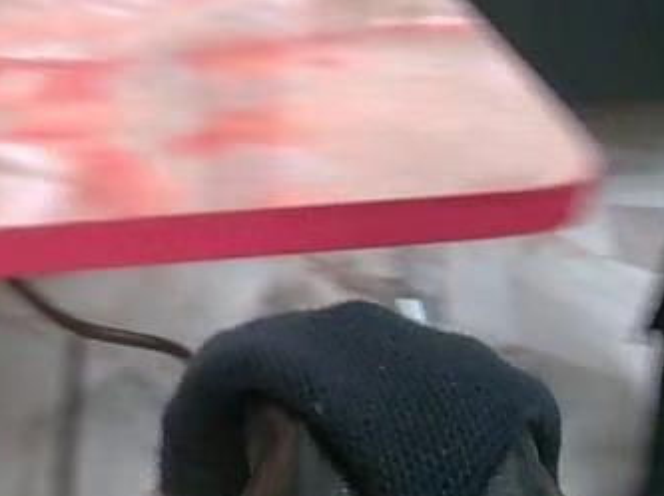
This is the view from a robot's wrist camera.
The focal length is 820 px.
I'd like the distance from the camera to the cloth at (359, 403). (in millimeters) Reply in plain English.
The cloth at (359, 403) appears at a camera distance of 74 mm.
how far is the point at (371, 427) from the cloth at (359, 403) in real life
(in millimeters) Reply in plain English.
The straight-line distance between the cloth at (359, 403) and the point at (371, 427) is 3 mm.
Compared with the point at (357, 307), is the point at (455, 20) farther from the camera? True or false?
true
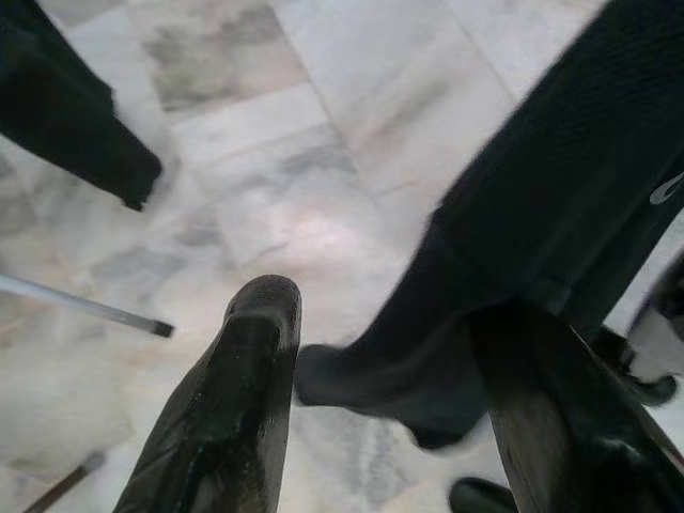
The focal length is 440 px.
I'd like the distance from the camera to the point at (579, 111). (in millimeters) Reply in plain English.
The point at (579, 111) appears at a camera distance of 66 mm.
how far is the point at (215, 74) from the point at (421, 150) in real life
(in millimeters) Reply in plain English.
The straight-line distance between the point at (421, 150) and the point at (215, 74) is 486 mm.
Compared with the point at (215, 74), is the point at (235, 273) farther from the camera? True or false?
false
